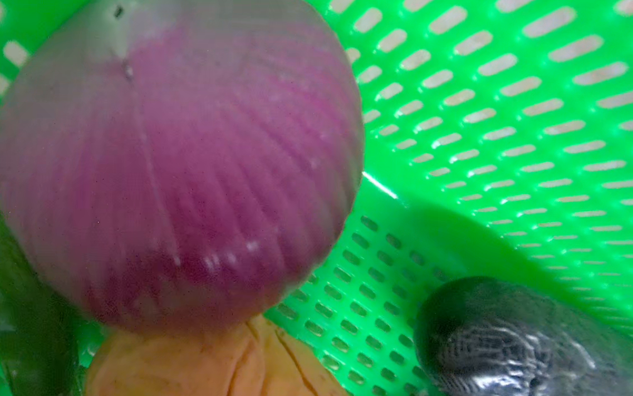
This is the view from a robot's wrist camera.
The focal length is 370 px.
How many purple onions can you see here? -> There is one purple onion.
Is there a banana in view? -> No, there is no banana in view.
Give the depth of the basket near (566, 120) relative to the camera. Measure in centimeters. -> 9.3cm
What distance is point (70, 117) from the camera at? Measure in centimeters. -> 5.1cm
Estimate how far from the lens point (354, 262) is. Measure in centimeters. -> 13.7cm
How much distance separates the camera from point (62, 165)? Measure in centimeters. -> 5.0cm
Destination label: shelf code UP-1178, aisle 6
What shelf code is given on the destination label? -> The shelf code is UP-1178.
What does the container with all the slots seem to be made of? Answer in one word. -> Plastic
